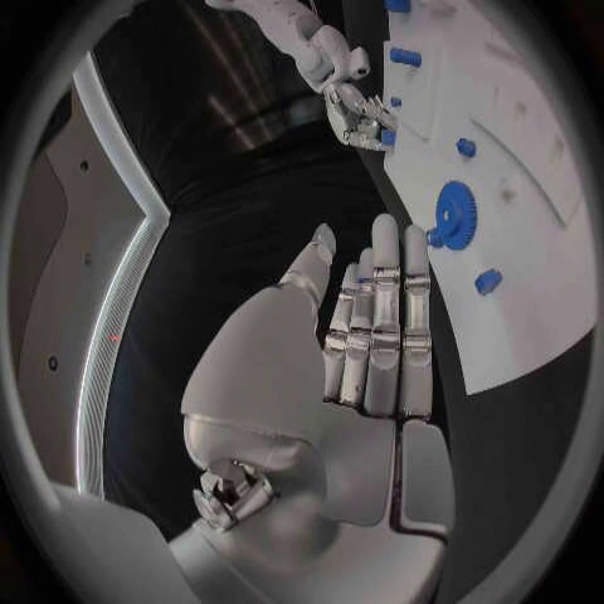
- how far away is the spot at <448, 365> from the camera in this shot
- 14.8 cm
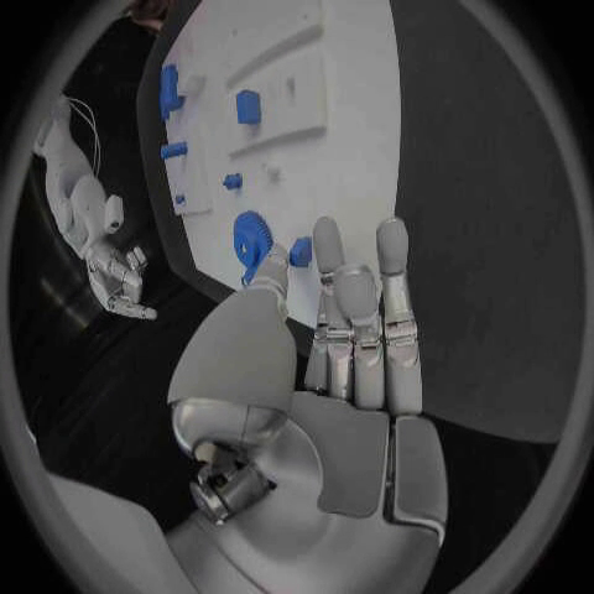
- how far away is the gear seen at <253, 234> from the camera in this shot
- 16.2 cm
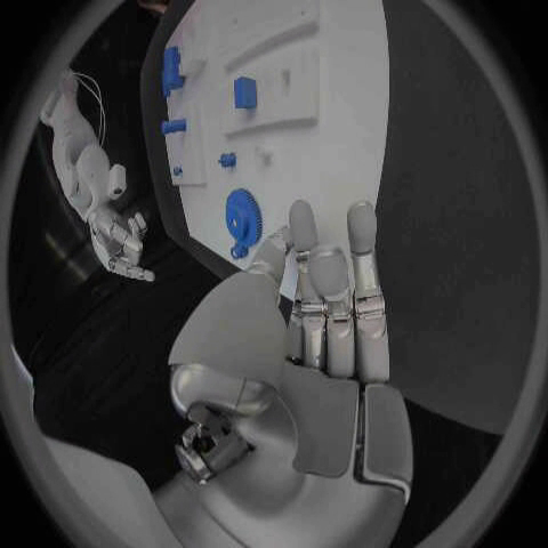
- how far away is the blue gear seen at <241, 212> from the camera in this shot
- 16.3 cm
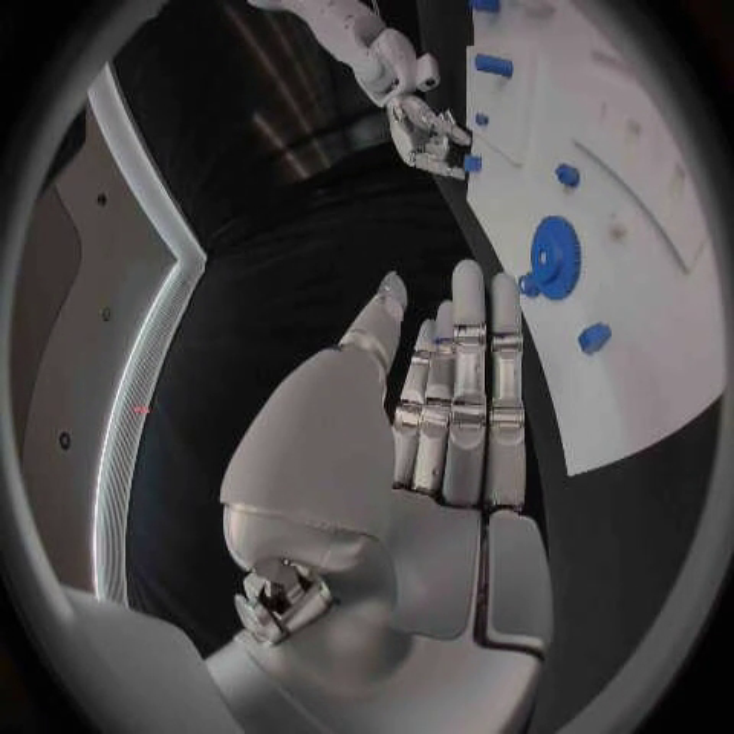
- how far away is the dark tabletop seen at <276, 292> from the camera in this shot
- 95.8 cm
